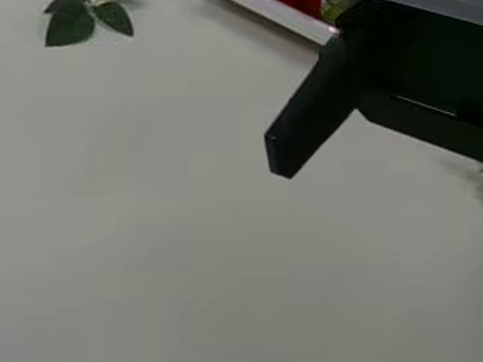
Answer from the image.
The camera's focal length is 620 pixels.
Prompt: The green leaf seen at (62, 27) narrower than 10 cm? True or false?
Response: true

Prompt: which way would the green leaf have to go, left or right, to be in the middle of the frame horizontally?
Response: right

